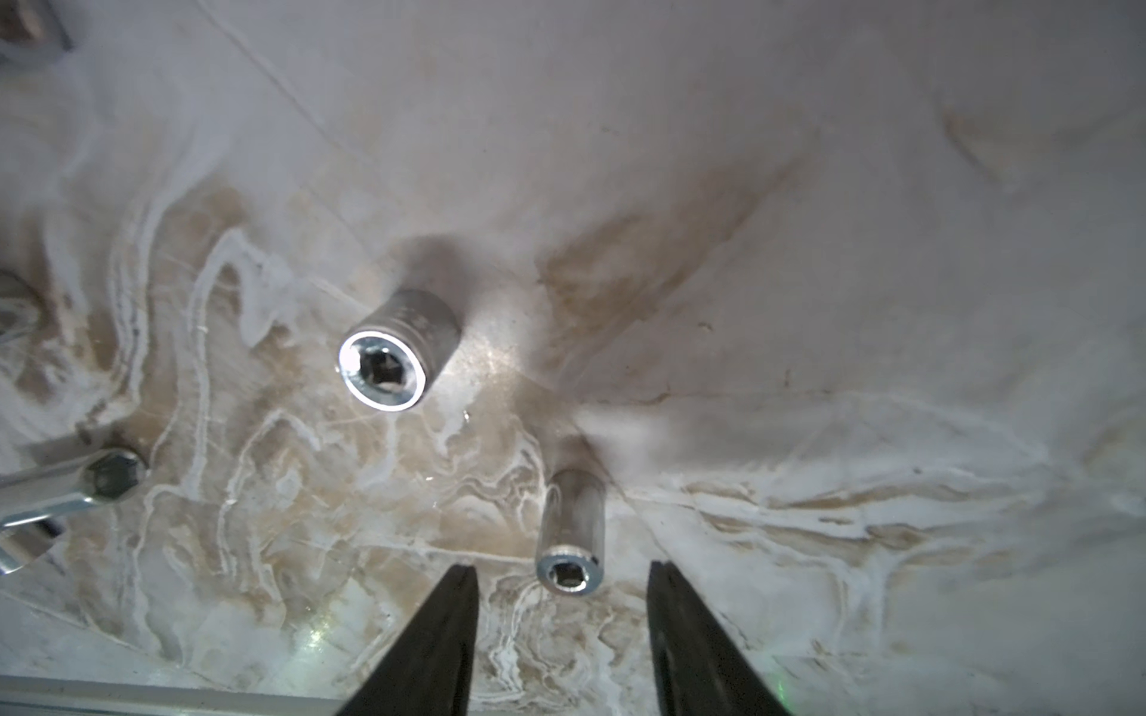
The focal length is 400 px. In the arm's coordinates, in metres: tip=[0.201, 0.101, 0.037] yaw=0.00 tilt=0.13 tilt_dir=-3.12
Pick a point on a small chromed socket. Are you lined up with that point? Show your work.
Small chromed socket: pixel (570, 533)
Where the gripper would land: (570, 566)
Offset right in the picture ≈ -0.001 m
Offset up in the picture ≈ 0.006 m
Picture right, in the arm's axes = (cos(yaw), sin(yaw)) = (cos(0.00), sin(0.00)) = (1.000, 0.000)
Picture up, in the arm's axes = (-sin(yaw), cos(yaw)) = (0.000, 1.000)
Move = offset right × picture right + offset up × picture up = -0.001 × (1.000, 0.000) + 0.006 × (0.000, 1.000) = (-0.001, 0.006) m
Target = tip + move = (0.201, 0.101) + (-0.001, 0.006) = (0.200, 0.107) m
Distance to move = √((-0.001)² + 0.006²) = 0.006 m
Lined up (within 0.02 m)? 0.006 < 0.02, so yes
